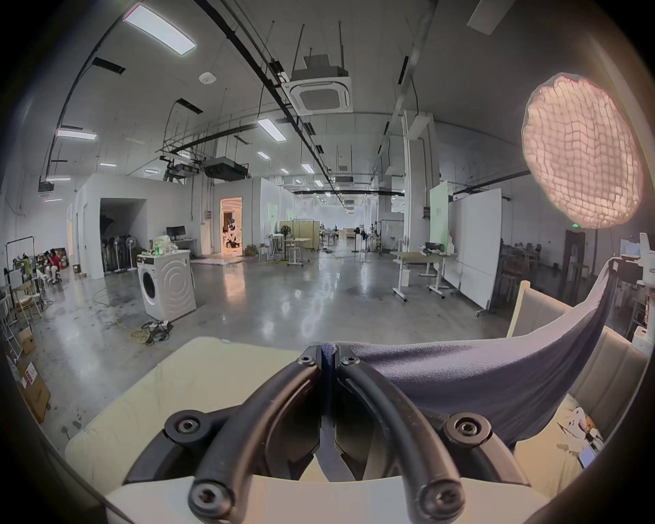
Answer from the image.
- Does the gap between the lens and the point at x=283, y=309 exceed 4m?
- no
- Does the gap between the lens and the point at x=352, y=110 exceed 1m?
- yes
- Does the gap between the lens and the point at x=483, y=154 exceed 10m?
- no
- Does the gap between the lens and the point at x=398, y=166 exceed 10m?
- no
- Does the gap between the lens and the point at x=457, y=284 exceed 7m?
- no
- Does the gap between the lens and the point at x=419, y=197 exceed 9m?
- no
